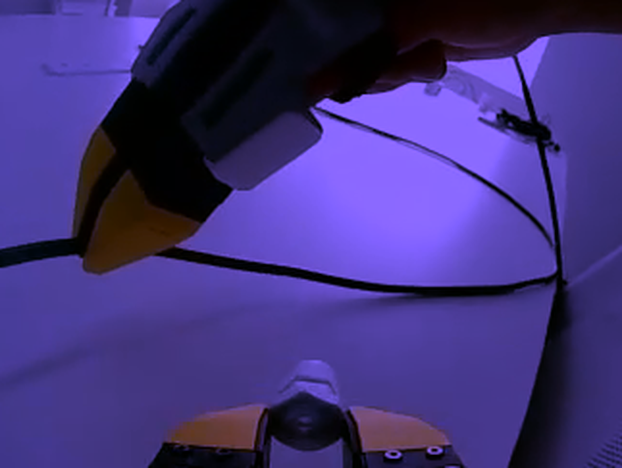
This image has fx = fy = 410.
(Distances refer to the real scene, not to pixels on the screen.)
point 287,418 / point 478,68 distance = 283.2 cm
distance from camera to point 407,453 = 8.2 cm
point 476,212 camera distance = 45.6 cm
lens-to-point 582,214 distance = 213.6 cm
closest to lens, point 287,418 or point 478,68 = point 287,418
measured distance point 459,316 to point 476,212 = 23.1 cm
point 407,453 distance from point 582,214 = 265.3 cm
